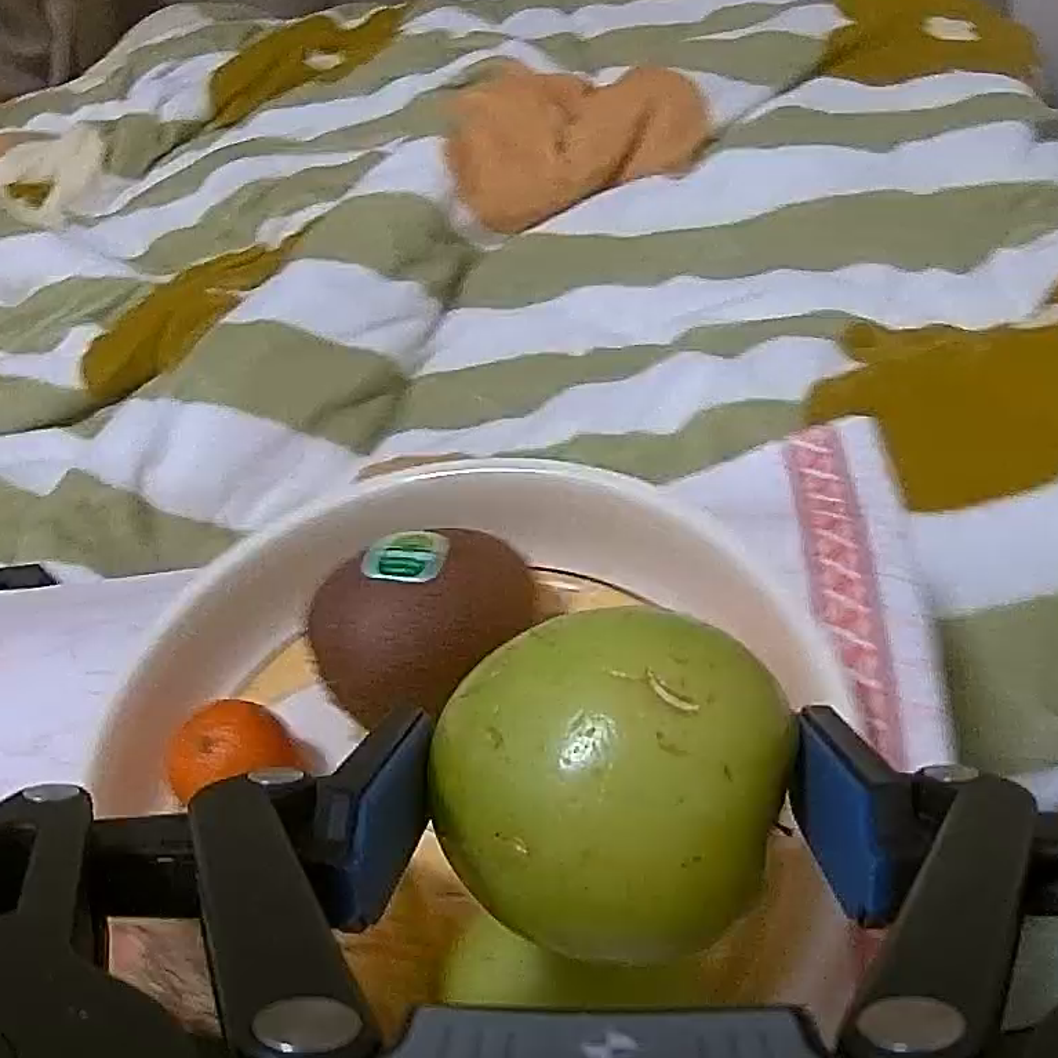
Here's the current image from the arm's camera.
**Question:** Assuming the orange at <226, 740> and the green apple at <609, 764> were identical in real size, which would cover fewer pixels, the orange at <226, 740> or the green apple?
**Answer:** The orange

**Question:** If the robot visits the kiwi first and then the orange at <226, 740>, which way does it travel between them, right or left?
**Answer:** Left

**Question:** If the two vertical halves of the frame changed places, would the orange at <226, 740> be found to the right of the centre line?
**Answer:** Yes

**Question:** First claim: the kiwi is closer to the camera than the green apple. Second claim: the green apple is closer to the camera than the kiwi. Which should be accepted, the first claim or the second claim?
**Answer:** The second claim

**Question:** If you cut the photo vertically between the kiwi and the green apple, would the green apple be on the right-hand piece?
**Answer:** Yes

